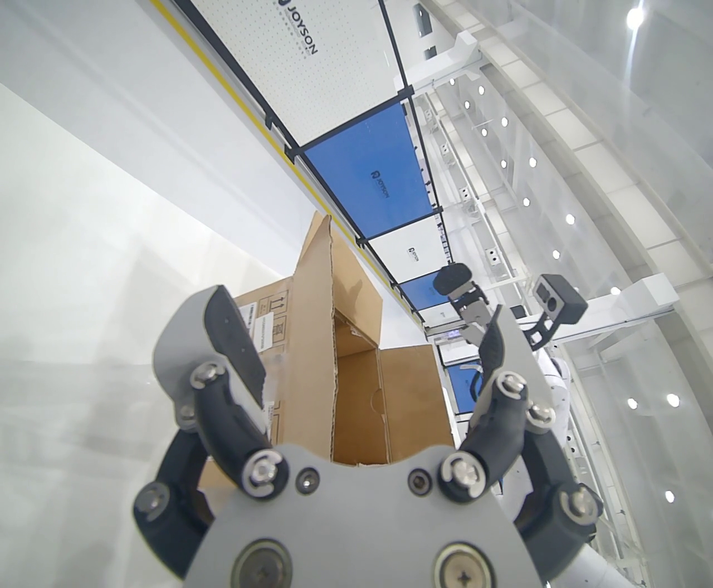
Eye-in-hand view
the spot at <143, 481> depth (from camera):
0.26 m
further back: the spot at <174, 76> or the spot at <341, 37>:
the spot at <341, 37>
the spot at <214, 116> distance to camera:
1.57 m
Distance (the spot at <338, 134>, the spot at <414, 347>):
2.27 m
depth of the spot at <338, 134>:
2.26 m
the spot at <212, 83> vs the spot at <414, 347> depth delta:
1.03 m
